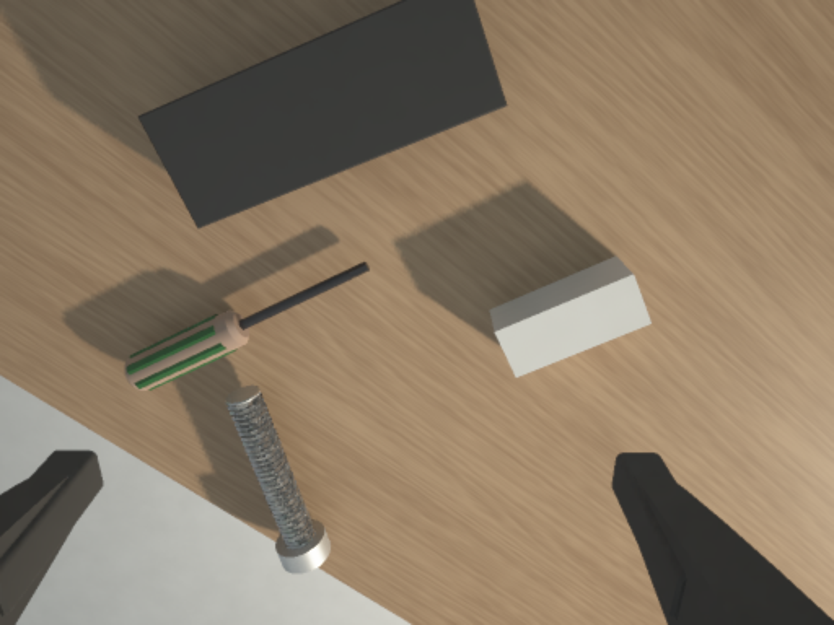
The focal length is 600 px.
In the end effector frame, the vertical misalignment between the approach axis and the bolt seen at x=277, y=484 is six inches down.
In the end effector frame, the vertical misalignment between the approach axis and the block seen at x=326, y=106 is two inches up.
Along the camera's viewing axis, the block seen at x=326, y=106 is ten inches out.
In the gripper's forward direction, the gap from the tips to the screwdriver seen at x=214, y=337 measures eight inches.
